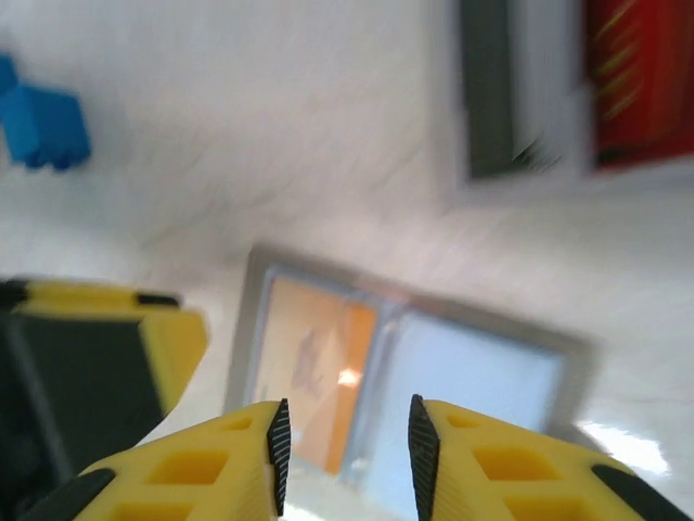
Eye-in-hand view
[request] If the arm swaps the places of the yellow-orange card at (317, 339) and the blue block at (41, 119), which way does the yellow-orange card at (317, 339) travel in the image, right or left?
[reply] Left.
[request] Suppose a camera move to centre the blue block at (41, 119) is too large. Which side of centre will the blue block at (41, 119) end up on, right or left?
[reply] Right.
